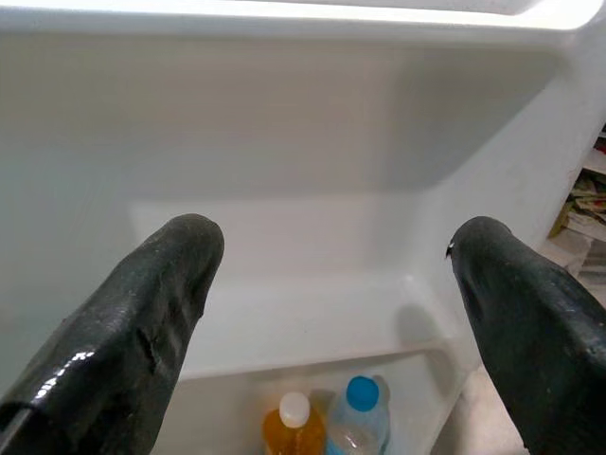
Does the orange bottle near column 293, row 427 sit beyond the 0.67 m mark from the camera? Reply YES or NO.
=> NO
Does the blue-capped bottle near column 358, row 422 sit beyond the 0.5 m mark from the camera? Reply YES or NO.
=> NO
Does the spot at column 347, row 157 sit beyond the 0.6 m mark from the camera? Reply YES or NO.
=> NO
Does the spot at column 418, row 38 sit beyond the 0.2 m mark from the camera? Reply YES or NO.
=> NO
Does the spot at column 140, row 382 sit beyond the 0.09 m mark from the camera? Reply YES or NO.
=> NO
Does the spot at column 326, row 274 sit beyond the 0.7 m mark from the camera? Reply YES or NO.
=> NO
